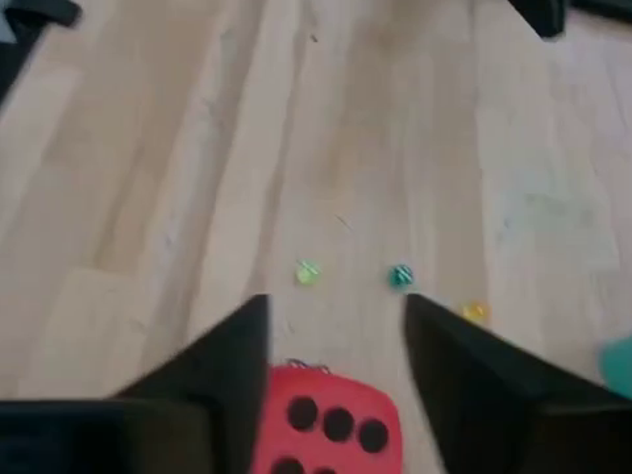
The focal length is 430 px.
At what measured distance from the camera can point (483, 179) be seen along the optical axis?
1.361 ft

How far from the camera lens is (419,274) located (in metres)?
0.355

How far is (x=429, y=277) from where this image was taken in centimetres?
35.6

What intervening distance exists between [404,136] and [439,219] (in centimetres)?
8.9

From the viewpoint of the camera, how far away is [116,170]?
1.070 feet

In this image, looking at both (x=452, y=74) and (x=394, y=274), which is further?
(x=452, y=74)

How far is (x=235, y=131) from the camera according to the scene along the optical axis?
0.369 metres

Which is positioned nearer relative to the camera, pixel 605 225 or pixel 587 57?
pixel 605 225

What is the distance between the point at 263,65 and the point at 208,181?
14.1 centimetres

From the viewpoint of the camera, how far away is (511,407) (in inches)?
2.47

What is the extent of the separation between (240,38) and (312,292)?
263mm

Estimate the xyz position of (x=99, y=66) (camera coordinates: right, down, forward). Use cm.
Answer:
(-19.0, -14.9, 36.2)

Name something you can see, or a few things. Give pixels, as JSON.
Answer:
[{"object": "die", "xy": [325, 420]}]

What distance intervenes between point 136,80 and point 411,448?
1.202 feet

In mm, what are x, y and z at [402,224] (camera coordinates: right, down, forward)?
(73, -11, 371)

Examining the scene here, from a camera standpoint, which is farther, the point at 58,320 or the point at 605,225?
the point at 605,225

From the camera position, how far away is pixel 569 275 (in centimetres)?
39.2

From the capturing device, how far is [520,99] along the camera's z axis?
18.72 inches
